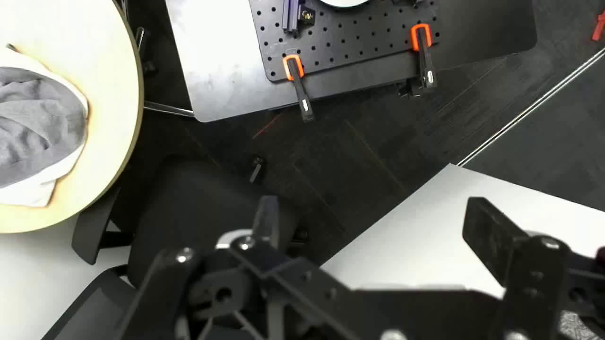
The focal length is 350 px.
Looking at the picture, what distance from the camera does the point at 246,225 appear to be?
1050 millimetres

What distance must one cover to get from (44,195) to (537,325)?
84.4 centimetres

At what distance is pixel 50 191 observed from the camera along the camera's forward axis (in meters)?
0.698

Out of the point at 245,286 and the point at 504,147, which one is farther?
the point at 504,147

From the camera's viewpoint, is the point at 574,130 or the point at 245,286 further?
the point at 574,130

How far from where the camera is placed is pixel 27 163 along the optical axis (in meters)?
0.639

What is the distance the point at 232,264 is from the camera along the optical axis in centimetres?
11.2

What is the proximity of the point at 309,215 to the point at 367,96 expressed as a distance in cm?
57.3

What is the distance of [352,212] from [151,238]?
0.820 metres

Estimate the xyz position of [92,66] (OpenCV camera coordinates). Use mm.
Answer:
(-407, -202, 663)

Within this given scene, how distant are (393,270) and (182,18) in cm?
83.1

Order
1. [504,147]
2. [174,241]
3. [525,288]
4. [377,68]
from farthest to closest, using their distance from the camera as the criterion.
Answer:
1. [504,147]
2. [174,241]
3. [377,68]
4. [525,288]

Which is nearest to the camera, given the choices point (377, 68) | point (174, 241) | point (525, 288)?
point (525, 288)

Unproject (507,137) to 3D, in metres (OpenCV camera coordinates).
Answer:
(0.857, -0.147, 1.473)

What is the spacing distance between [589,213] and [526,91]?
3.152ft

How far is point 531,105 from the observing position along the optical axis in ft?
4.771

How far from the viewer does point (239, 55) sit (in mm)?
593

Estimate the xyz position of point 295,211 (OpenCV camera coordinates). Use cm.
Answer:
(-3.4, 12.9, 111.2)

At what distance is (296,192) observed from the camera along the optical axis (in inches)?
60.14

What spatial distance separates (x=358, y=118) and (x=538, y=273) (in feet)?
4.645

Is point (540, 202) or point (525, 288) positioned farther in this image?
point (540, 202)

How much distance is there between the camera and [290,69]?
56.9 centimetres

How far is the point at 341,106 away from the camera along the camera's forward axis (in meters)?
1.474
